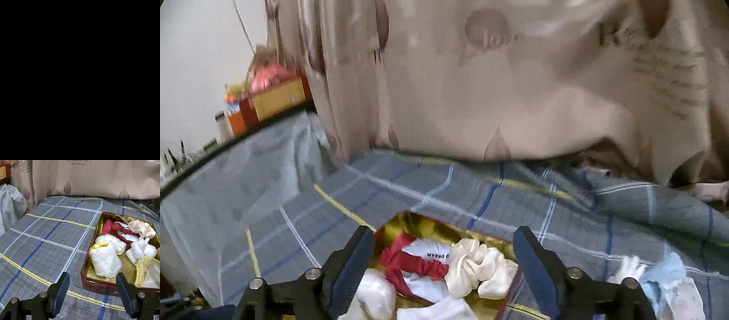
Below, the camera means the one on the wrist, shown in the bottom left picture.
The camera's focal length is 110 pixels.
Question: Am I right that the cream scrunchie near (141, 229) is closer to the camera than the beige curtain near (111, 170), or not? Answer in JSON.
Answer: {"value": true}

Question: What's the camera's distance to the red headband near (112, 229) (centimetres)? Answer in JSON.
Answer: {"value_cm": 26.7}

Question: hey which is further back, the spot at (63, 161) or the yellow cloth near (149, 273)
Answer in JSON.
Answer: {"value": "spot at (63, 161)"}

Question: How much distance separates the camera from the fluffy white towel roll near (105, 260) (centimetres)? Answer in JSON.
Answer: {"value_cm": 19.5}

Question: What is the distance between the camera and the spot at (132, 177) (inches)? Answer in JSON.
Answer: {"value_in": 14.4}

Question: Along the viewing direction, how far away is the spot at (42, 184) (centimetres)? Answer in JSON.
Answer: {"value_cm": 53.3}

